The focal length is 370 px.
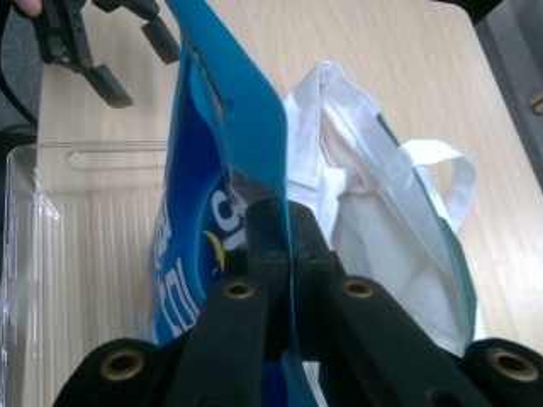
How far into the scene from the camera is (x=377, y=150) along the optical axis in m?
0.339

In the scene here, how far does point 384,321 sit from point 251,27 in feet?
1.503

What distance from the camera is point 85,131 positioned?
1.121 feet

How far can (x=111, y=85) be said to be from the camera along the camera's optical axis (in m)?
0.290

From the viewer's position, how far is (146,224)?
1.081 feet

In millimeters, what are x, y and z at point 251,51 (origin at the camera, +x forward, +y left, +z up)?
(440, 24, 182)

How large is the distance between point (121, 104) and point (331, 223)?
0.706 feet

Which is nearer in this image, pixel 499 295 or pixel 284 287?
pixel 284 287

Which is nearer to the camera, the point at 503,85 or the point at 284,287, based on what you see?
the point at 284,287

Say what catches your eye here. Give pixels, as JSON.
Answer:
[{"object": "bag", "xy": [209, 160]}, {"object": "clear plastic bin", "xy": [41, 255]}]

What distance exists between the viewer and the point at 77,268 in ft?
0.982

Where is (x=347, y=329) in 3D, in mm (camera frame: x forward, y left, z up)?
(63, -12, -21)

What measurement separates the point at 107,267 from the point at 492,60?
168.5 cm

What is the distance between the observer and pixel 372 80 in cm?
48.3

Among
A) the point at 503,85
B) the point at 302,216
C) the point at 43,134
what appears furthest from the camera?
the point at 503,85

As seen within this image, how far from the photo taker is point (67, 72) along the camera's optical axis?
0.355 meters

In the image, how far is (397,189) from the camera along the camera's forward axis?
0.319 m

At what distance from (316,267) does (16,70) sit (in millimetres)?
1212
